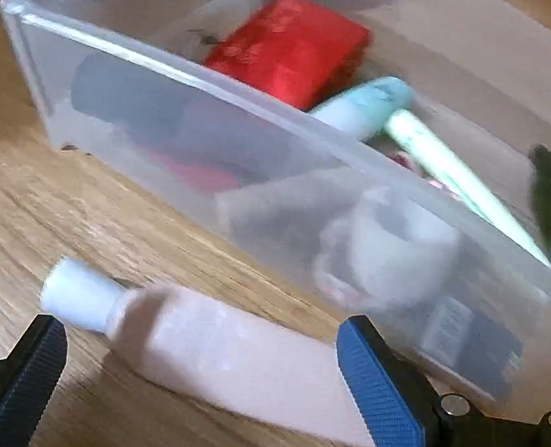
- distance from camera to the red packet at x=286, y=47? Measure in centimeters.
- 18.8 cm
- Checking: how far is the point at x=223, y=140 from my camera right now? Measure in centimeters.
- 10.4 cm
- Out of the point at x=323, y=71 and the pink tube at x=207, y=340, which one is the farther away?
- the point at x=323, y=71
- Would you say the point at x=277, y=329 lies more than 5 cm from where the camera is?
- yes
